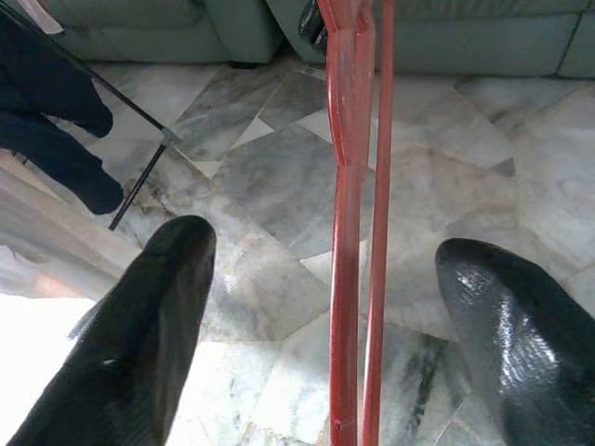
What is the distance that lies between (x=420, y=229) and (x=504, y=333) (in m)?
0.838

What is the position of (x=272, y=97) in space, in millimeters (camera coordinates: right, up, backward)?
(-94, 426, -1240)

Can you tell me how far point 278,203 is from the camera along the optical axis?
102.1 centimetres

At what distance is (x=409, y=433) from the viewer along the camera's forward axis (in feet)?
2.251

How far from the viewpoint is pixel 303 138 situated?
43.57 inches

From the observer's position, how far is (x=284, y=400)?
781 millimetres

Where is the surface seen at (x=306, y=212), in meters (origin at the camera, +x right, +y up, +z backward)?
(0.014, 0.033, -0.979)

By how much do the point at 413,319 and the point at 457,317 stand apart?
0.741 m

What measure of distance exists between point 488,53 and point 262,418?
3.260 feet

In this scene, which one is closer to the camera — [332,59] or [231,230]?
[332,59]

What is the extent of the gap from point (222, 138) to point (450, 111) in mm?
692

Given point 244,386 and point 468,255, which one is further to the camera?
point 244,386

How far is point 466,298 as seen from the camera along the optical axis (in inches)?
3.28

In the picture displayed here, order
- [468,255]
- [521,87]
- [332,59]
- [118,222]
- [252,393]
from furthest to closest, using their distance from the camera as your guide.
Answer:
[118,222] > [521,87] > [252,393] > [332,59] > [468,255]

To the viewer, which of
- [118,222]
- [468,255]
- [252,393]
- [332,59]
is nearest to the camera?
[468,255]

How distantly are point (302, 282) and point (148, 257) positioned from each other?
0.827 metres

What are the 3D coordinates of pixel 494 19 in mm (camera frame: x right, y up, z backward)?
(428, 458, -821)

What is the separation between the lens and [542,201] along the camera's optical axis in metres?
0.826

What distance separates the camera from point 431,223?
87.1 centimetres

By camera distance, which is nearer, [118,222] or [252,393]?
[252,393]

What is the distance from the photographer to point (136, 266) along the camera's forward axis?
2.82 inches

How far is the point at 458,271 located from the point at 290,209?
3.006 feet

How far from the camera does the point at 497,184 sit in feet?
2.859
